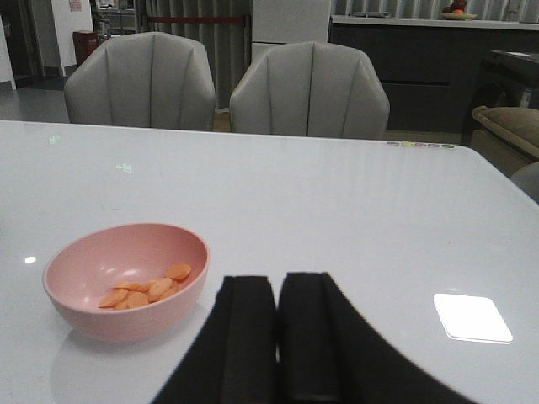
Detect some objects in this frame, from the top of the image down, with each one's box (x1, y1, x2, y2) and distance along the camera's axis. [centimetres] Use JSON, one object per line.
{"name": "gray chair", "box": [65, 32, 216, 130], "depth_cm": 138.2}
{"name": "gray chair", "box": [230, 42, 389, 139], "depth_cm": 130.9}
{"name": "brown cushion", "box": [472, 106, 539, 158], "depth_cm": 136.4}
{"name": "pink bowl", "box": [43, 223, 210, 342], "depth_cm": 36.5}
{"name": "orange carrot slice", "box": [165, 263, 192, 282], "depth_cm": 39.7}
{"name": "orange carrot slice", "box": [147, 278, 173, 302], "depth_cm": 37.7}
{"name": "orange carrot slice", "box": [113, 281, 142, 290], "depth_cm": 38.6}
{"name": "orange carrot slice", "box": [99, 289, 128, 308], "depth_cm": 37.4}
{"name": "orange carrot slice", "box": [127, 291, 149, 308], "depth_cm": 37.1}
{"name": "white square", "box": [434, 294, 513, 343], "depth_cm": 39.1}

